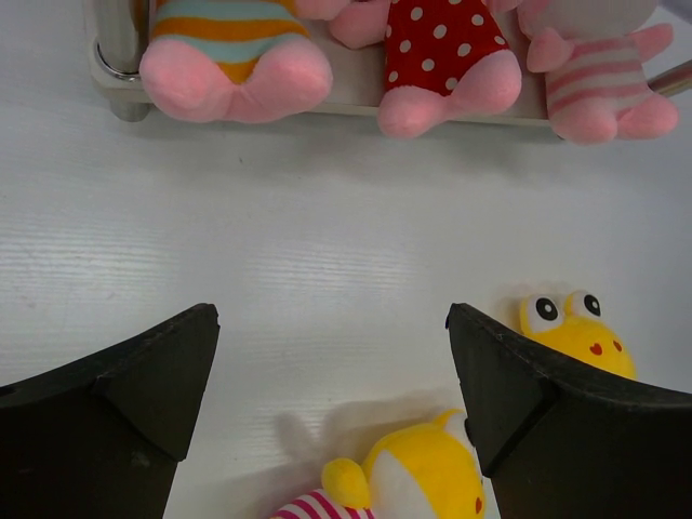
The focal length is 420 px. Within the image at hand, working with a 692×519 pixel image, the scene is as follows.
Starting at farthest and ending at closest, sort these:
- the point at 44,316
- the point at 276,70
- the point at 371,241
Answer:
the point at 371,241, the point at 44,316, the point at 276,70

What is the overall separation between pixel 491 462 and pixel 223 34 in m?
0.206

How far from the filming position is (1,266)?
0.258 meters

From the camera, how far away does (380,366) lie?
1.198 feet

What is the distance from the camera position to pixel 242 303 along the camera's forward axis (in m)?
0.320

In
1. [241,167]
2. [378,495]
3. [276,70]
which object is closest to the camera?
[276,70]

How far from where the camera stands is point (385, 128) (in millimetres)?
278

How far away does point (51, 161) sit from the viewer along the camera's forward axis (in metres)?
0.274

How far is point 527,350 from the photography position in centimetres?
9.7

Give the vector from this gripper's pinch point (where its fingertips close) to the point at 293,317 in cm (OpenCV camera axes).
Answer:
(-3.8, 2.5, 18.6)

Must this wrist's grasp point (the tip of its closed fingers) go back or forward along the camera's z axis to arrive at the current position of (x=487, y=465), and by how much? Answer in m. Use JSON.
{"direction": "back", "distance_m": 0.037}

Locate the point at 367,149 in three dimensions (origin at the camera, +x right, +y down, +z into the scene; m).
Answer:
(0.016, -0.104, 0.380)

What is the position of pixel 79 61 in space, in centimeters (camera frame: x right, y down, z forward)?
(-18.4, -14.0, 28.6)

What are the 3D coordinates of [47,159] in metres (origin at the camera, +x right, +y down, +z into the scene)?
(-0.197, -0.069, 0.273)

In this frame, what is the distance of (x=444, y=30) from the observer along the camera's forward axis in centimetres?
25.8

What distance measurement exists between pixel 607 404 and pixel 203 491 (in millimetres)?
306

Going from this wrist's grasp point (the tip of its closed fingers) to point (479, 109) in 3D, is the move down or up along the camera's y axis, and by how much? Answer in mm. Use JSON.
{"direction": "up", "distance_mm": 115}

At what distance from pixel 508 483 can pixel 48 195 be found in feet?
1.005

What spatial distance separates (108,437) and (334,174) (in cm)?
30.3

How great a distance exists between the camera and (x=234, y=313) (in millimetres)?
316

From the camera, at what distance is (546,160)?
0.482 metres

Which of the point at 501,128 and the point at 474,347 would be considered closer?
the point at 474,347

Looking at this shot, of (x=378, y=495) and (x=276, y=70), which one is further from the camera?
(x=378, y=495)

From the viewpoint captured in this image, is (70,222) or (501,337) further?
(70,222)

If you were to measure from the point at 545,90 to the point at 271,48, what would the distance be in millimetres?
292

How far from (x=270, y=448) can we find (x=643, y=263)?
517 millimetres

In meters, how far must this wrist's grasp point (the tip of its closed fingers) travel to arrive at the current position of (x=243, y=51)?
0.136
